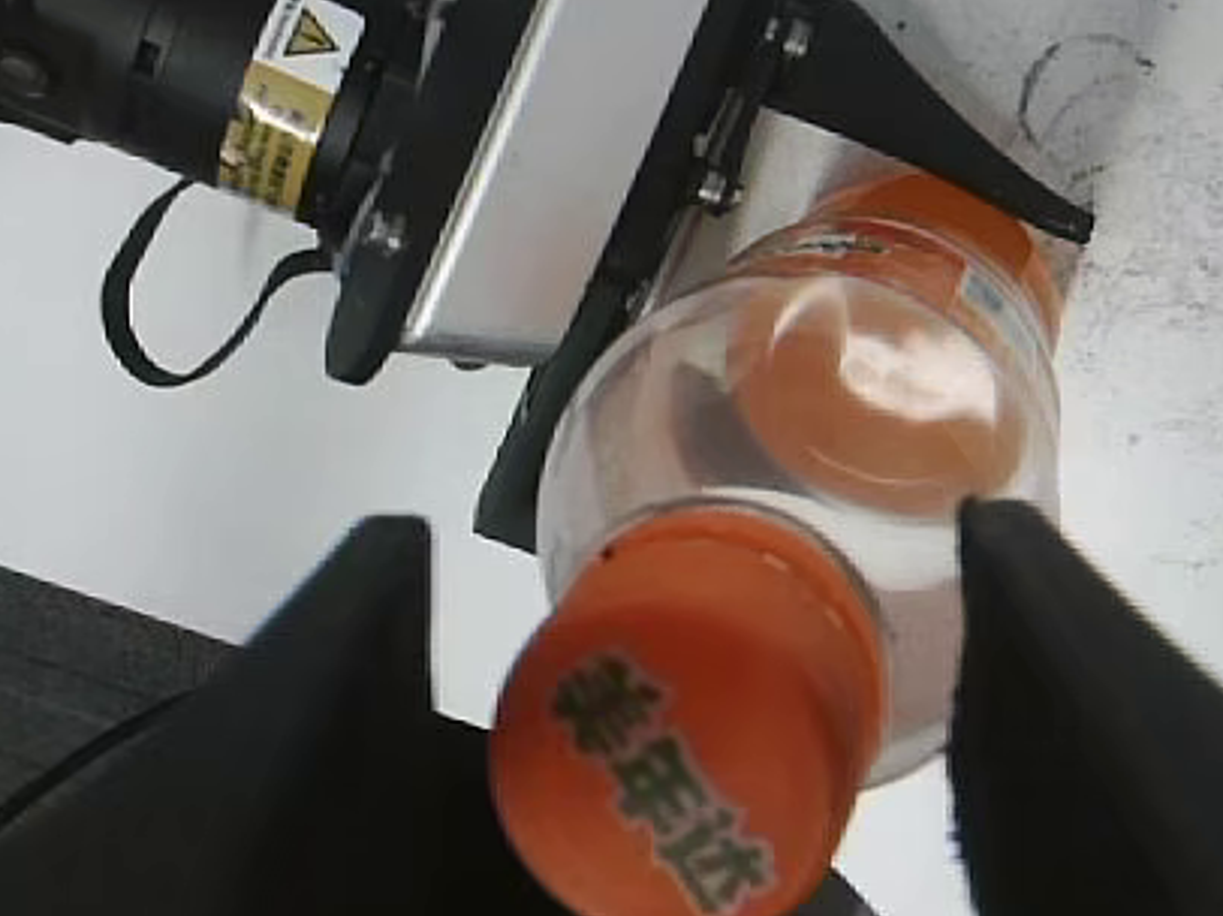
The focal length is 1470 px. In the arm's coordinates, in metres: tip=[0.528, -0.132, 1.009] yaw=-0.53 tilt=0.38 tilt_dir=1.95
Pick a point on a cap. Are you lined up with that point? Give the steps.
Cap: pixel (688, 751)
Where the gripper would land: (694, 626)
Offset right in the picture ≈ 0.005 m
Offset up in the picture ≈ -0.002 m
Picture right, in the arm's axes = (cos(yaw), sin(yaw)) = (cos(-0.53), sin(-0.53)) = (0.863, -0.506)
Picture up, in the arm's axes = (-sin(yaw), cos(yaw)) = (0.506, 0.863)
Move = offset right × picture right + offset up × picture up = 0.005 × (0.863, -0.506) + (-0.002) × (0.506, 0.863) = (0.003, -0.004) m
Goal = tip + move = (0.528, -0.132) + (0.003, -0.004) = (0.531, -0.136) m
Distance to move = √(0.003² + (-0.004)²) = 0.005 m
Lined up (within 0.02 m)? 0.005 < 0.02, so yes
